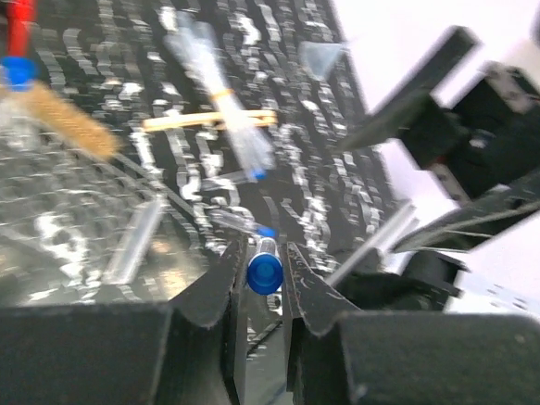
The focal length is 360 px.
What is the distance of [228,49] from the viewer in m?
0.438

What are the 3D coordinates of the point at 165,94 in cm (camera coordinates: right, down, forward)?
(-10.5, -10.9, 36.3)

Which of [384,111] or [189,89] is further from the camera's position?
[189,89]

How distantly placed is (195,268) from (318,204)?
0.736ft

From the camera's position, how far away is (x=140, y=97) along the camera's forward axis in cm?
34.2

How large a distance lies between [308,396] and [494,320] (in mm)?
49

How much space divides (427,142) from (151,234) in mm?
252

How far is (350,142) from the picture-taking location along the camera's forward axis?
277mm

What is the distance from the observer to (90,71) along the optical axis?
311 mm

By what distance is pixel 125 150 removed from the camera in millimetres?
323

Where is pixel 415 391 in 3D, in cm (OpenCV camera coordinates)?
(1.3, 1.6, 3.1)

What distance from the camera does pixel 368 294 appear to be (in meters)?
0.487

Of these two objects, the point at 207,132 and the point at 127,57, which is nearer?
the point at 127,57

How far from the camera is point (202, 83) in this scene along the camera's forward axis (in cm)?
39.9

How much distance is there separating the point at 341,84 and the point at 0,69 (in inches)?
19.41

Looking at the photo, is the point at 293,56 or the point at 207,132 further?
the point at 293,56

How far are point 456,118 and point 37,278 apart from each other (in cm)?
33.4

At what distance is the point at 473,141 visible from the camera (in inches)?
10.66

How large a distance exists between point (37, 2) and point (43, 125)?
0.356ft

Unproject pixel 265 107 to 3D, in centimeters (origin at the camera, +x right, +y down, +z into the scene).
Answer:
(-0.6, -12.4, 46.9)

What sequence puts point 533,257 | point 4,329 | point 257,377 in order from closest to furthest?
point 4,329
point 257,377
point 533,257

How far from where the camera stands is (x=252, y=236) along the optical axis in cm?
41.6

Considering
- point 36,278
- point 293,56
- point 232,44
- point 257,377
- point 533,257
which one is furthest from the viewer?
point 533,257
